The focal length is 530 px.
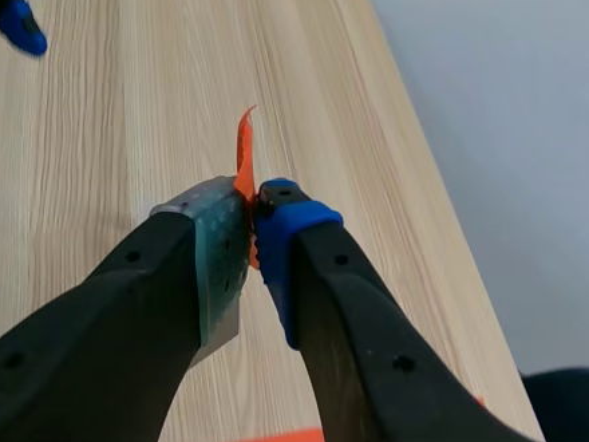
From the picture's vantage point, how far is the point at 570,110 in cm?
86.5

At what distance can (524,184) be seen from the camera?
100.5 cm

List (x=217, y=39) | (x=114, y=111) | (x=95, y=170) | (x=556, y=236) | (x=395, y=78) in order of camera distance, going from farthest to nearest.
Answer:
(x=556, y=236)
(x=395, y=78)
(x=217, y=39)
(x=114, y=111)
(x=95, y=170)

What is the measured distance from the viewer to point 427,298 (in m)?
0.572

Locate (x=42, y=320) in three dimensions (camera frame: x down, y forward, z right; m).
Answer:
(0.014, 0.072, -0.034)

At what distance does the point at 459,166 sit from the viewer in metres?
1.032

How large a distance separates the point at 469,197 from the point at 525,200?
10.9cm

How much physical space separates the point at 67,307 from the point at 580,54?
907 millimetres

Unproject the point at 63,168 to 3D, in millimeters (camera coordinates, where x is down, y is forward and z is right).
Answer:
(-48, 476, -210)

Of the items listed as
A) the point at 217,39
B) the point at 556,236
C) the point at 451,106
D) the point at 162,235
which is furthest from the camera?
the point at 556,236

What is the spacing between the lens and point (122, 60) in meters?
0.561

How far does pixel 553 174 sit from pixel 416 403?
1.026 meters

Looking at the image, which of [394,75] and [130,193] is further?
[394,75]

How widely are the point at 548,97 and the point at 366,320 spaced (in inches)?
36.23

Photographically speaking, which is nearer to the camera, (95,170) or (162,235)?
(162,235)

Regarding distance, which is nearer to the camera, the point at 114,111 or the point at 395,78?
the point at 114,111

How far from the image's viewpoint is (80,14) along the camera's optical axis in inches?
22.38

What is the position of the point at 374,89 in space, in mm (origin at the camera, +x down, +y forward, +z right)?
(-183, 716, 111)

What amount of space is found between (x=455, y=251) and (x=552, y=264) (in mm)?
630

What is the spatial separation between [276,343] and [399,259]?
0.183m

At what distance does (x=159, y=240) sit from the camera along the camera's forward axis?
0.317 feet

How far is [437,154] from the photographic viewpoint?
103.2cm

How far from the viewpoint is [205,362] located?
0.442m
